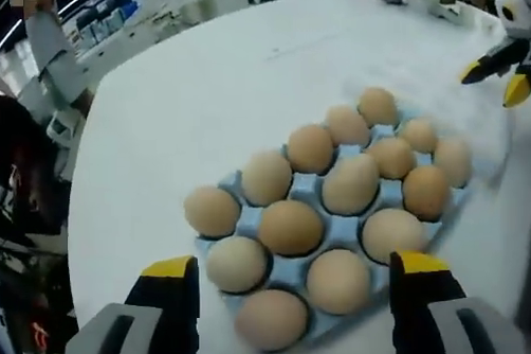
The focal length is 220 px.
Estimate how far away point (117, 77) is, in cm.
56.6
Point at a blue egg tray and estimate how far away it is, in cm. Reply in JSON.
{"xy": [341, 233], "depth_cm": 14.2}
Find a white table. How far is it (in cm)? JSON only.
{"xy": [187, 105], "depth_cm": 34.8}
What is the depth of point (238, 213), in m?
0.164
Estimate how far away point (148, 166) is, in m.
0.264
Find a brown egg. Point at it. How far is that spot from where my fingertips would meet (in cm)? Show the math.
Where the fingertips would meet: at (285, 239), depth ≈ 12.4 cm
Brown egg: at (290, 227), depth ≈ 13.7 cm
Ahead = object depth − fingertip depth = 13.7 − 12.4 = 1.3 cm
Right of the fingertips ≈ 0.3 cm
Down from the fingertips ≈ -0.3 cm
Distance = √(ahead² + right² + down²) = √(1.3² + 0.3² + (-0.3)²) = 1.4 cm
